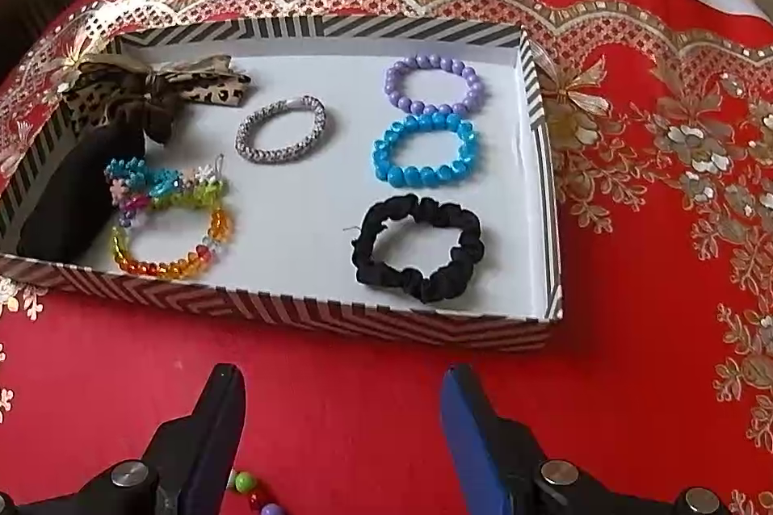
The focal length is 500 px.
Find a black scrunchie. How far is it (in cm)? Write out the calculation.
Pixel: (449, 282)
Edges: (360, 229), (476, 264)
Size in the image = sqrt((476 - 360)^2 + (264 - 229)^2) = 121 px
Real size: about 6.0 cm
Depth = focal length * real size / size in the image = 500 * 6.0 / 121 = 24.8 cm
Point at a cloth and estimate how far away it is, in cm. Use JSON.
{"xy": [736, 340], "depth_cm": 20.1}
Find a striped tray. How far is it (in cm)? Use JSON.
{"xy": [426, 325], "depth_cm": 20.5}
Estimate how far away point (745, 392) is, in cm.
18.4
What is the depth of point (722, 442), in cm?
17.4
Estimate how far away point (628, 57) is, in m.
0.31
